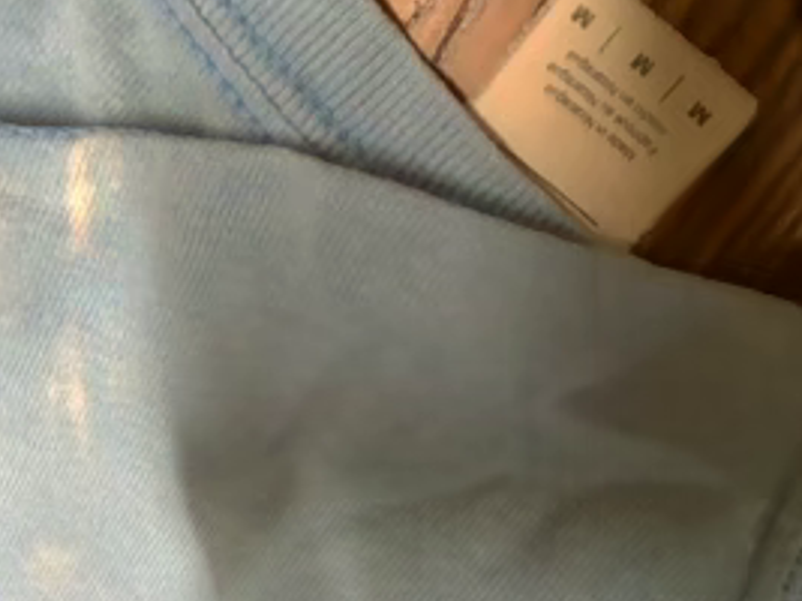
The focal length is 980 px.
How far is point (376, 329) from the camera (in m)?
0.13
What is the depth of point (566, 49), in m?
0.11
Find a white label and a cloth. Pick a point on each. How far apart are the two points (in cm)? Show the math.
White label: at (617, 109), depth ~ 11.4 cm
Cloth: at (103, 314), depth ~ 13.3 cm
Gap across the image ~ 7.1 cm
Depth gap = 13.3 - 11.4 = 1.9 cm
Total distance = sqrt(gap across the image**2 + depth gap**2) = sqrt(7.1**2 + 1.9**2) = 7.3 cm
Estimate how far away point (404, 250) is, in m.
0.12
